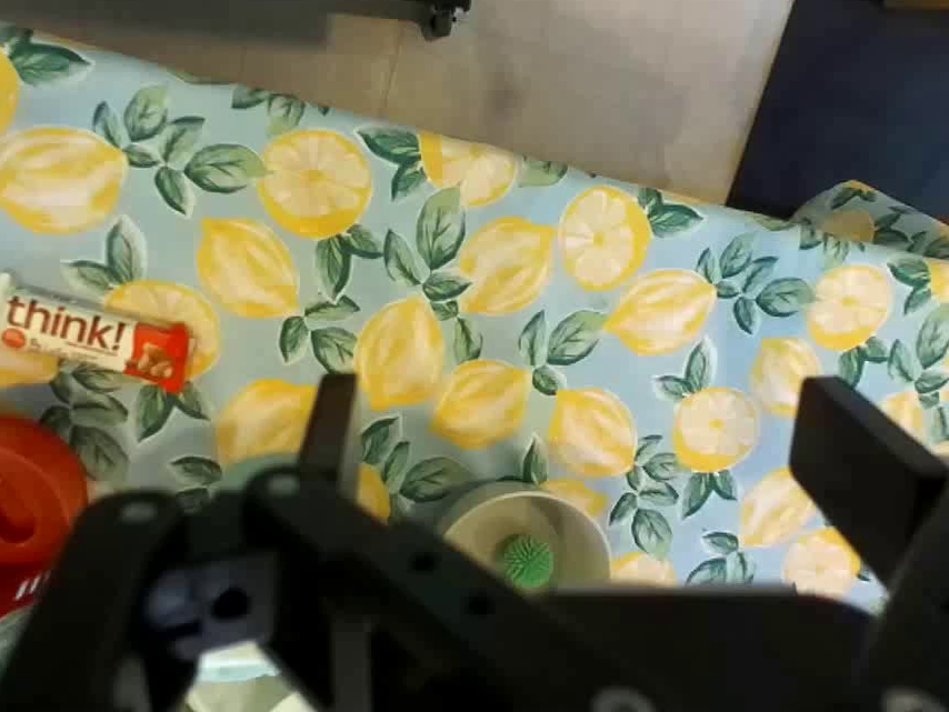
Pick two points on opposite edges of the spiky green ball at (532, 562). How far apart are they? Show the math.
Real size ≈ 4.4 cm
Edges: (497, 562), (553, 562)
Apparent size = 553 - 497 = 56 px
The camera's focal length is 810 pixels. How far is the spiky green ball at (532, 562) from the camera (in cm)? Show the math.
Depth = focal length · real size / apparent size = 810 · 4.4 / 56 = 63.6 cm
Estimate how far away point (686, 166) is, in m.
1.506
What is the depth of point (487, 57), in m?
1.368
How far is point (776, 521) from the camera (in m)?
0.708
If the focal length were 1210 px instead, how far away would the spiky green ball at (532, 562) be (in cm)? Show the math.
Depth = focal length · real size / apparent size = 1210 · 4.4 / 56 = 95.1 cm
